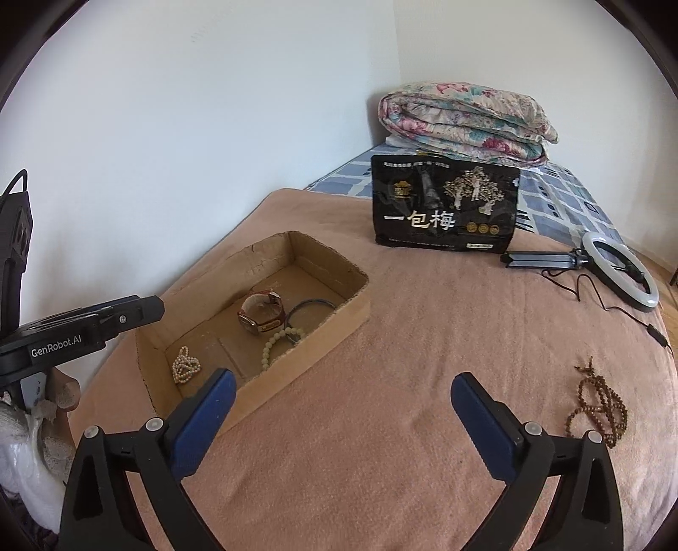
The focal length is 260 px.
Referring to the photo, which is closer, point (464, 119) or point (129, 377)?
point (129, 377)

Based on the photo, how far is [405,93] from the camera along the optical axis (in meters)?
0.758

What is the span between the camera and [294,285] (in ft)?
1.184

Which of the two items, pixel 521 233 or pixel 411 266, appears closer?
pixel 411 266

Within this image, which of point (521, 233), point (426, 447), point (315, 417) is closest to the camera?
point (426, 447)

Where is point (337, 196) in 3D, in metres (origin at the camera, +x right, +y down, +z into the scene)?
(-0.009, -0.226, 0.568)

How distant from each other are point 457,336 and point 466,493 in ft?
0.584

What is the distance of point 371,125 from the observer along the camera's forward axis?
951 mm

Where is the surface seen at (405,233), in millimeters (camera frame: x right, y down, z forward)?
(102, -97, 399)

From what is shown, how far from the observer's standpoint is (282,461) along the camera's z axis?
20.3 cm

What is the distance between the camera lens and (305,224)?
19.58 inches

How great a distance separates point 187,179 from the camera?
0.387 metres

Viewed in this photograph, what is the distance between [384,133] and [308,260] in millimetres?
1053

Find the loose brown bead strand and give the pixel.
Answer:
(598, 407)

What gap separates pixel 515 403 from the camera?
211 mm

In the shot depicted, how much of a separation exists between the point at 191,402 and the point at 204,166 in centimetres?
48.7

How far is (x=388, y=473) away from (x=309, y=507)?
7.6 centimetres

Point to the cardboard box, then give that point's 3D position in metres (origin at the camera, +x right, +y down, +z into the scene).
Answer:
(339, 314), at (-0.002, 0.019, 0.250)

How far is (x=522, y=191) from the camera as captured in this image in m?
0.618
